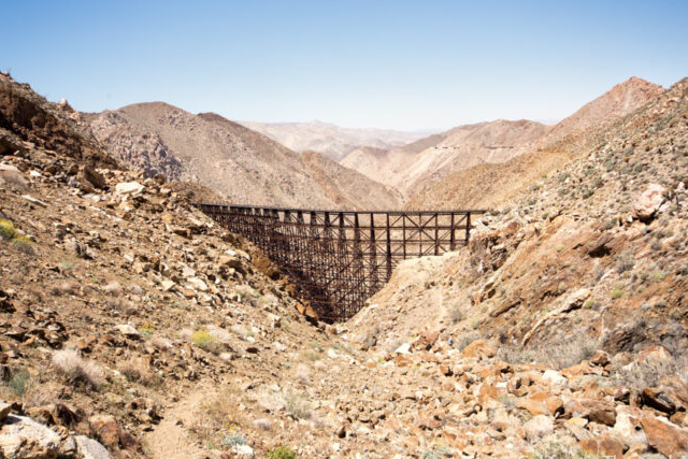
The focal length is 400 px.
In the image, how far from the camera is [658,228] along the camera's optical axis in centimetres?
958

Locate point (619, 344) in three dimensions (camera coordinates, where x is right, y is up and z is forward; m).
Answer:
(5.50, -2.28, 8.00)

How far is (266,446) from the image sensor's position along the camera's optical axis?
5635mm

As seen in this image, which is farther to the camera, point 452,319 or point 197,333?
point 452,319

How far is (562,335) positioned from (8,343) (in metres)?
10.3

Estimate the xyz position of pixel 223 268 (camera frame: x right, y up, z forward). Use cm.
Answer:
(-390, -124, 1305)

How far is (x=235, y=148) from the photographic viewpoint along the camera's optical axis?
78140 millimetres

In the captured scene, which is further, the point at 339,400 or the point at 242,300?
the point at 242,300

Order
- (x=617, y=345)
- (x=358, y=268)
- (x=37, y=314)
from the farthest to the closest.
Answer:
(x=358, y=268), (x=617, y=345), (x=37, y=314)

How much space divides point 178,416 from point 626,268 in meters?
9.90

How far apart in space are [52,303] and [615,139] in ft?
69.3

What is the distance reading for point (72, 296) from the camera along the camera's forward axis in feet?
23.1

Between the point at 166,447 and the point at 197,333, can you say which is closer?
the point at 166,447

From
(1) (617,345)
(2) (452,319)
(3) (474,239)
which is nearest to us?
(1) (617,345)

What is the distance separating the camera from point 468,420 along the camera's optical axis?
7.58m

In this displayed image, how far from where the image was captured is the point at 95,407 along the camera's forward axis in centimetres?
471

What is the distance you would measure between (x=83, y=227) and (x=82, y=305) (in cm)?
416

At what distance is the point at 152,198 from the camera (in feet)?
47.9

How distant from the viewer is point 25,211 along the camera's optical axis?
909cm

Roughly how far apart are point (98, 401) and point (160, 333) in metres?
2.87

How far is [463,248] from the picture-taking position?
19617 mm

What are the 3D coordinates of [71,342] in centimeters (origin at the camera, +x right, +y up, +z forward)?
(-381, -157, 573)

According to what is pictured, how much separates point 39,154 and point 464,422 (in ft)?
48.1
